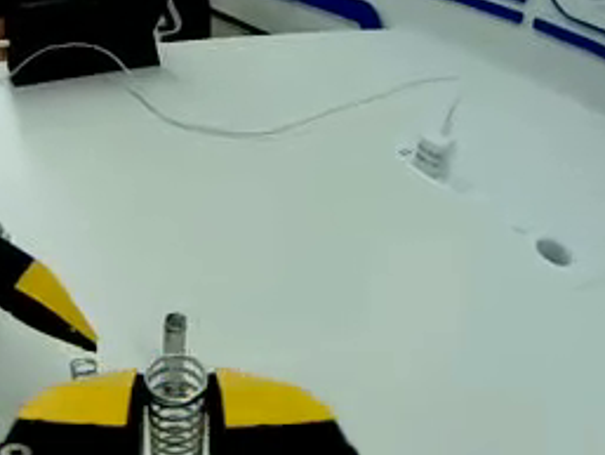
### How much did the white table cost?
Can't tell from the photo

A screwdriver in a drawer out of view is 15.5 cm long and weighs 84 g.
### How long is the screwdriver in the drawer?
15.5 cm

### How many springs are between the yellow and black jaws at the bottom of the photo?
There is one spring between the jaws.

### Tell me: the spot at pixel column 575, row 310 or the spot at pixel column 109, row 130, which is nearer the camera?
the spot at pixel column 575, row 310

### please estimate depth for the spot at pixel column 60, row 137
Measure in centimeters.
47.8 cm

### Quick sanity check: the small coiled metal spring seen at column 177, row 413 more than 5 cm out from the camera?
yes

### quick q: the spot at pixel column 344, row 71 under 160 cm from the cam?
yes

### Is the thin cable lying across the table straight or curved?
Curved

